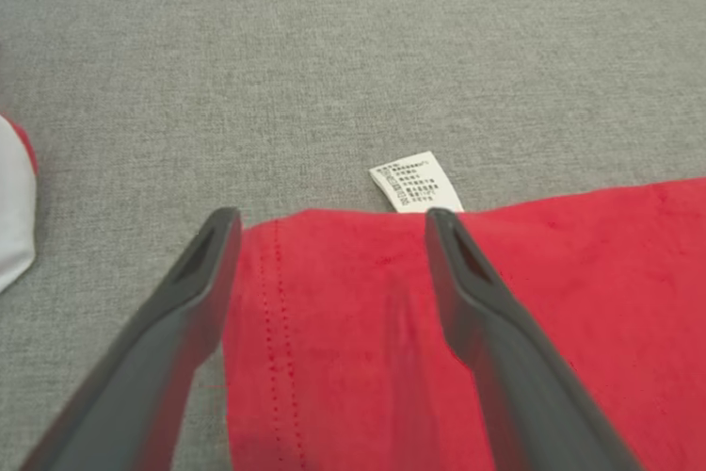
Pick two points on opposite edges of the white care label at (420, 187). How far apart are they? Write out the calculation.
Real size ≈ 2.5 cm
Endpoints: (386, 199), (448, 178)
Size in the image = √((448 − 386)² + (199 − 178)²) = 65 px
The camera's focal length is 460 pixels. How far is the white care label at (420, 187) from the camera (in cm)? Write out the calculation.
Distance from the camera = focal length × real size / size in the image = 460 × 2.5 / 65 = 17.7 cm
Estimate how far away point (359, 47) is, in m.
0.205
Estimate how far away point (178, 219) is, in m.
0.159
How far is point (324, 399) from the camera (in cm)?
13.0
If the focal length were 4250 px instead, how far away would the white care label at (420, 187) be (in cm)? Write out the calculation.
Distance from the camera = focal length × real size / size in the image = 4250 × 2.5 / 65 = 163.5 cm
